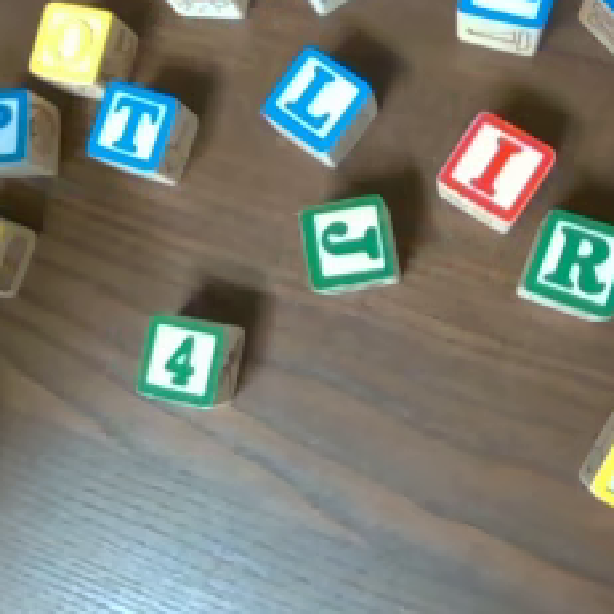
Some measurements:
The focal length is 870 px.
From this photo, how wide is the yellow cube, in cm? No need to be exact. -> The yellow cube: about 4 cm.
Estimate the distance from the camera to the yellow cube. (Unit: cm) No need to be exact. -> 34 cm from the camera.
